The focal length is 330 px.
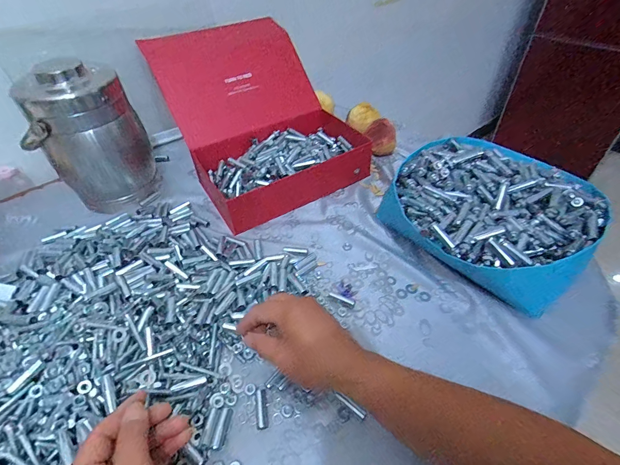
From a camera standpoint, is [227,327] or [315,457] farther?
[227,327]

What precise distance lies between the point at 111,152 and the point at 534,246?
675 mm

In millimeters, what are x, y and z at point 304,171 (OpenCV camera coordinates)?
(-10, -113, 622)

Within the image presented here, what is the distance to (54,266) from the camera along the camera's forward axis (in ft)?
1.647

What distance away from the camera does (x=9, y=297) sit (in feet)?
1.524

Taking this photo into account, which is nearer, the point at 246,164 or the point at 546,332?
the point at 546,332

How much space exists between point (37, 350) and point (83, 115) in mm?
355

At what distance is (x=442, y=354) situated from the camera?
0.419 metres

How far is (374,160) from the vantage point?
2.290ft

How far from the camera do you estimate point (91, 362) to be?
14.74 inches

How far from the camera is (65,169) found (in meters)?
0.556

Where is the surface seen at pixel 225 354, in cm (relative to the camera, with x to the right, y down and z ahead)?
(-10.7, 15.4, 41.9)

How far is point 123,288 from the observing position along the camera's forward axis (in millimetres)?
457

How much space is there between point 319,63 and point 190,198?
793mm

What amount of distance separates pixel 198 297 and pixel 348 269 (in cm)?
22.2

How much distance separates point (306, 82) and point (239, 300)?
1.638 feet

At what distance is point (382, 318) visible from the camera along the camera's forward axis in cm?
45.6

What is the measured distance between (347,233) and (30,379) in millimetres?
450

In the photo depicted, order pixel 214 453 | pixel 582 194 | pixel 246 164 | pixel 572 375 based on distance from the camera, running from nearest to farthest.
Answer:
pixel 214 453 < pixel 572 375 < pixel 582 194 < pixel 246 164

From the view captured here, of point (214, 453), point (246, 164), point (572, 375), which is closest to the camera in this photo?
point (214, 453)

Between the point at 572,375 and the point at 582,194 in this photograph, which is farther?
the point at 582,194

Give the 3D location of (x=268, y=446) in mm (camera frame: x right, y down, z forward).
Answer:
(-43, 225, 351)

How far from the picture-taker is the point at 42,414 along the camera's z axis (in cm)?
34.7
